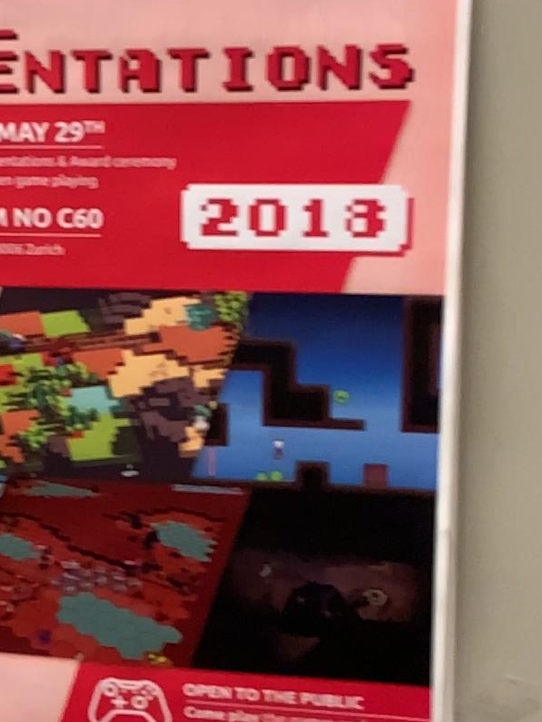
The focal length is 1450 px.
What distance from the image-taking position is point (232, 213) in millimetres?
588

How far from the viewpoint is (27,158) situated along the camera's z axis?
1.95ft

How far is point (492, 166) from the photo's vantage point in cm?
58

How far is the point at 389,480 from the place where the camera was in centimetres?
61

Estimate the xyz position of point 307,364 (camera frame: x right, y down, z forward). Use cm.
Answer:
(1, 0, 59)

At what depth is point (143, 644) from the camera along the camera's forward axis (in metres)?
0.63

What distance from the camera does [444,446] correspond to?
1.97 ft

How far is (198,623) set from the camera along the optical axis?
2.06 feet

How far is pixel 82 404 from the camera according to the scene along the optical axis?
2.01 feet

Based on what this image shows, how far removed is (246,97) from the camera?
0.58 meters
